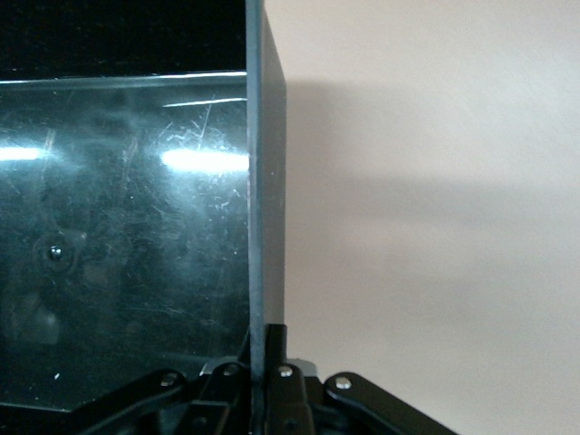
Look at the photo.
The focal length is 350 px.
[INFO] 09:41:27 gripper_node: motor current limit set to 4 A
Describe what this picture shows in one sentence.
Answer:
A black gripper is at the bottom of the view, beside a dark, glossy, scratched surface with a thin upright grey panel at its edge, and a plain pale surface fills the right side.
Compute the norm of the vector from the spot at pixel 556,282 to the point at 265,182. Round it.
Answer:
27 cm
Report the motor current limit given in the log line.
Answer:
4 A
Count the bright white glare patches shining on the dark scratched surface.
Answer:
Two
